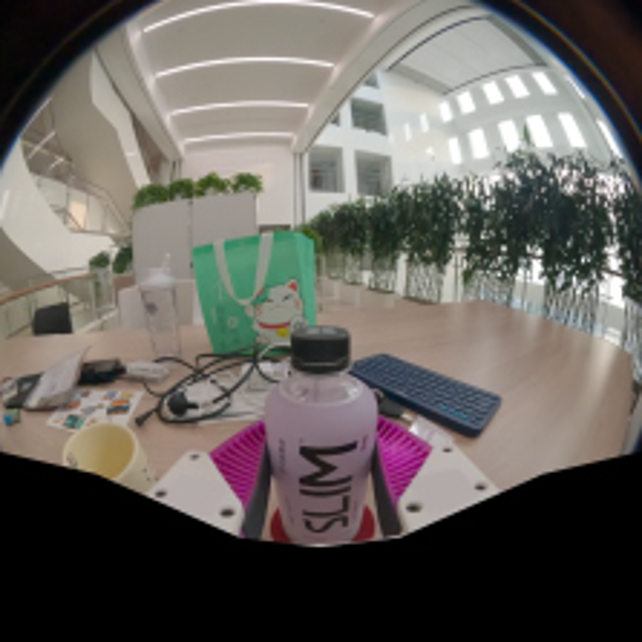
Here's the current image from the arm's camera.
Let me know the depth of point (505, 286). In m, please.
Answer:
1.90
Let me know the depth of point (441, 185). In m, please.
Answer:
2.24
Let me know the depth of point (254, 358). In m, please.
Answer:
0.45
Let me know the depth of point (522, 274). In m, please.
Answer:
1.74
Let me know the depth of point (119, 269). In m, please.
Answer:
2.38
